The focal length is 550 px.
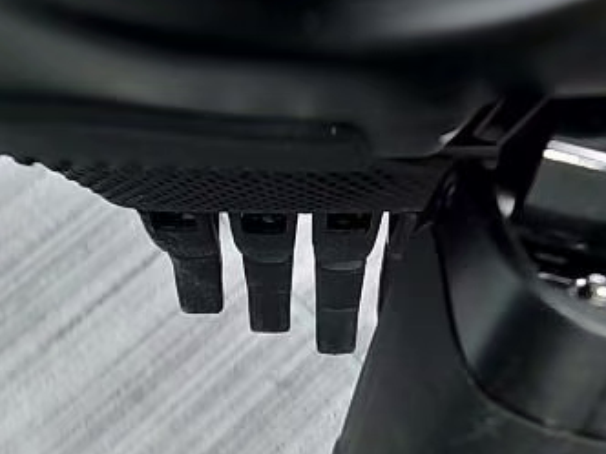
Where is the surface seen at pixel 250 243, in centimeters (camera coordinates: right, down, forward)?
(-1.3, 0.4, 13.8)

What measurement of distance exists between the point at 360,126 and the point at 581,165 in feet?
0.075

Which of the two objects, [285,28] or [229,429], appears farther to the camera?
[229,429]

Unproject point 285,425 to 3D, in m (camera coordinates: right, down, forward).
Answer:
(-0.017, 0.183, 0.488)

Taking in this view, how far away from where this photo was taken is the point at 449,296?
0.199ft

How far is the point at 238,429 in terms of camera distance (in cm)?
48.8

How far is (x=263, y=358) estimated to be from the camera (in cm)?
51.0

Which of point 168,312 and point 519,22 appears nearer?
point 519,22

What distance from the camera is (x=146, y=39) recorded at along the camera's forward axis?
51 millimetres

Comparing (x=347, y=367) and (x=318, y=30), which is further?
(x=347, y=367)

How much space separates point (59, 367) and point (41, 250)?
0.117 metres

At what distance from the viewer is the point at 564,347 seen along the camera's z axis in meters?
0.053

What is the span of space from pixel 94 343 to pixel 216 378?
0.121 metres

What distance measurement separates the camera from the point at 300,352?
51.1cm

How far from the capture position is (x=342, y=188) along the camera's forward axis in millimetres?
87

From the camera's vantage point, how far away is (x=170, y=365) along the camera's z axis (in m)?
0.509

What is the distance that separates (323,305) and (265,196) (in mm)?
85

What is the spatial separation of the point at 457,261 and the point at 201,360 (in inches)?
18.87

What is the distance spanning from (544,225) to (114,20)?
0.047m

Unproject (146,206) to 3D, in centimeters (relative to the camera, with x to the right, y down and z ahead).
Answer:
(-2.7, -0.3, 9.7)

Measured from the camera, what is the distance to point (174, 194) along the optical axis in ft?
0.297
